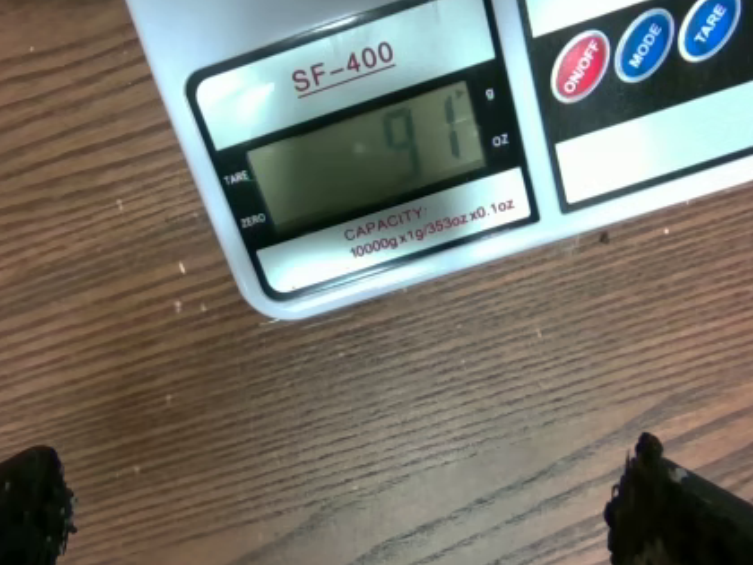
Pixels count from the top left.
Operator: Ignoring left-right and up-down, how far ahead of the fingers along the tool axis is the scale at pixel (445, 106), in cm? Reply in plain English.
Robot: The approach-axis offset between the TCP and the scale at pixel (445, 106) is 6.3 centimetres.
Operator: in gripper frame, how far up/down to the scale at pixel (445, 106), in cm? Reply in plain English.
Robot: The TCP, moving up or down in the end effector's frame to center on the scale at pixel (445, 106), needs to go 4.9 centimetres up.
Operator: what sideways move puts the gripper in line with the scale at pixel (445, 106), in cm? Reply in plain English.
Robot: Laterally, the scale at pixel (445, 106) lies away from the gripper tips by 2.1 centimetres right.
